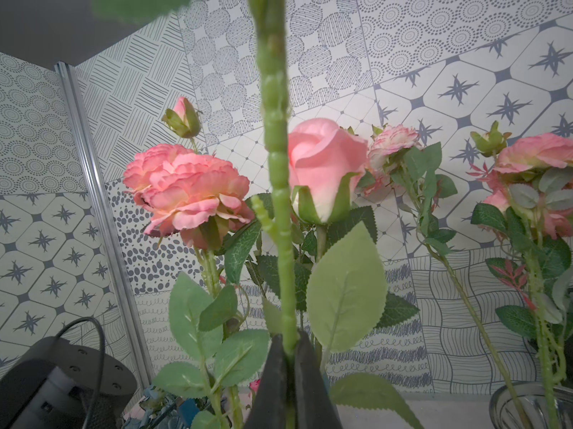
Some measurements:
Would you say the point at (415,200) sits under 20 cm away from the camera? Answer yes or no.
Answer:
No
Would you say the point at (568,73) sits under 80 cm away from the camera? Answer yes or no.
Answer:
Yes
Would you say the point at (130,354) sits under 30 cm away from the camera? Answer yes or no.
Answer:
No
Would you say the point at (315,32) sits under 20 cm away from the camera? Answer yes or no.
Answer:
No
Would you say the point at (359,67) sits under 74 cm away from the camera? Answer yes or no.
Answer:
Yes
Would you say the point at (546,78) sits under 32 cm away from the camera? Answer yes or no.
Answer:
No
